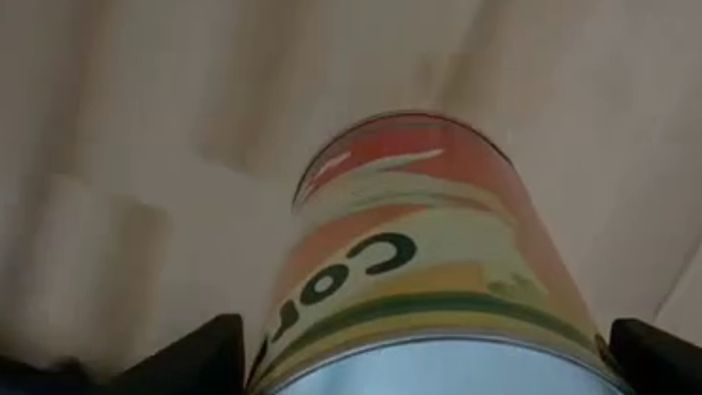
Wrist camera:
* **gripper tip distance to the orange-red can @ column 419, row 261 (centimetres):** 2.3
